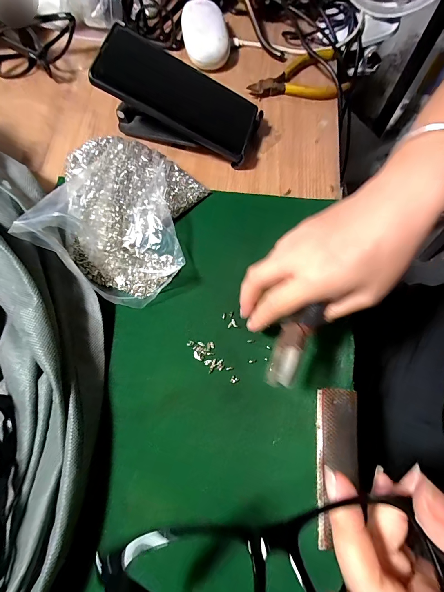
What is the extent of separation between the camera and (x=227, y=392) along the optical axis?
267mm

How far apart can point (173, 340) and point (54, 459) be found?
0.427ft

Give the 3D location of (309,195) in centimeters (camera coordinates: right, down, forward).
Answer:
(9.4, -10.6, 35.2)

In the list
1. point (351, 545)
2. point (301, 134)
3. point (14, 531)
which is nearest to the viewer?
point (351, 545)

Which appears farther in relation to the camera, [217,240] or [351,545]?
[217,240]

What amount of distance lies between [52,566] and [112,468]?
0.069 m

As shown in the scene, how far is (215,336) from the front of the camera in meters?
0.286

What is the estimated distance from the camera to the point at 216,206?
34.4 centimetres

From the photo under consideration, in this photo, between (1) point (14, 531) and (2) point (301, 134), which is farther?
(2) point (301, 134)

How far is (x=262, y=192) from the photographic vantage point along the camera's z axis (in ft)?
1.152

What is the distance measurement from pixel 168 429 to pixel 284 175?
0.948 feet

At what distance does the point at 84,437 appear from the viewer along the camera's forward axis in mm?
231

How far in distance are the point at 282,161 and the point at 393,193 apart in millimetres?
189

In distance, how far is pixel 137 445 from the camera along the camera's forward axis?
248 millimetres

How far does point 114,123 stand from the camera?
1.238ft

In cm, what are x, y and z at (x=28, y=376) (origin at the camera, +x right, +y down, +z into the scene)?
(-15.5, 6.5, 24.0)

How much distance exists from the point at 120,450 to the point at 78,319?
4.65 inches

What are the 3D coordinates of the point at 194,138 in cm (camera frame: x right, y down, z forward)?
(-2.9, -16.0, 33.8)

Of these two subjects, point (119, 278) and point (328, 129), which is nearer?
point (119, 278)

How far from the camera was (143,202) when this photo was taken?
1.028 feet

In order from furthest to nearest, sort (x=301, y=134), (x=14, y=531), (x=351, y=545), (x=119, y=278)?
(x=301, y=134), (x=119, y=278), (x=14, y=531), (x=351, y=545)

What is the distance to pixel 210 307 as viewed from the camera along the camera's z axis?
0.298 m

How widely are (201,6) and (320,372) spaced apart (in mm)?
457
